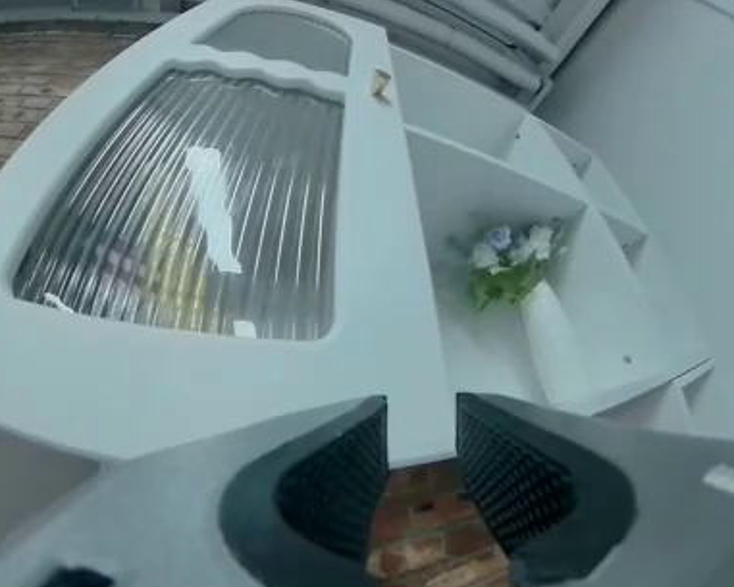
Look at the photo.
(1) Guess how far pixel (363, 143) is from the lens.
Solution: about 8.6 inches
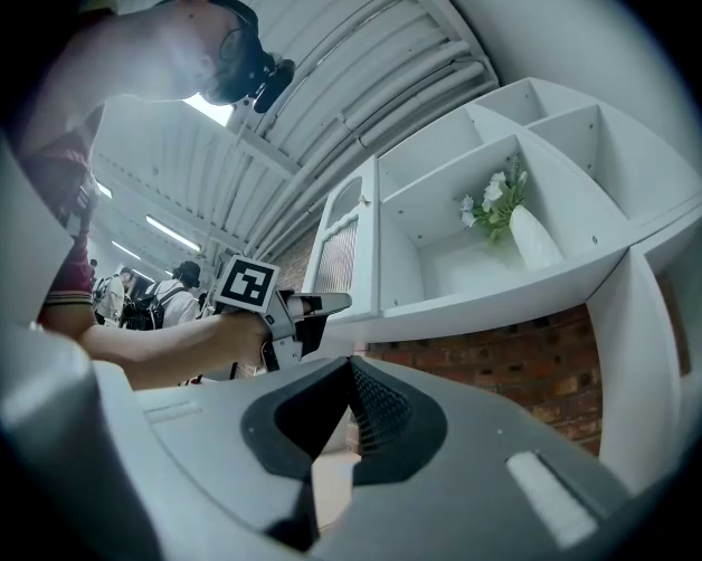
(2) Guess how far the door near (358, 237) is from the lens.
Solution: about 16.2 inches
